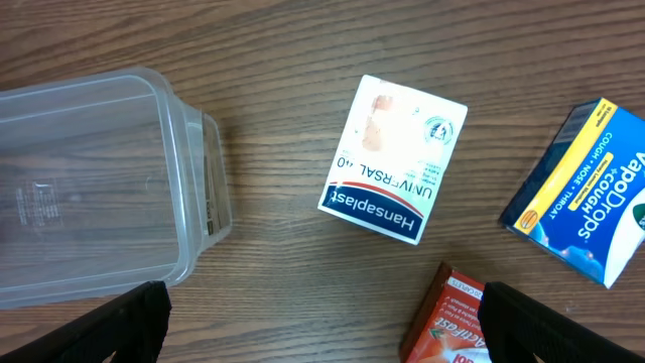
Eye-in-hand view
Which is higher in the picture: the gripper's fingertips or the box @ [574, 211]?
the box @ [574, 211]
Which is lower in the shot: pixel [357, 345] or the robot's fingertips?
pixel [357, 345]
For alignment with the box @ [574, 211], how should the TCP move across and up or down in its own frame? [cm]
right by 18.3cm and down by 4.6cm
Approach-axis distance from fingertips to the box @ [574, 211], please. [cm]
approximately 13.2cm
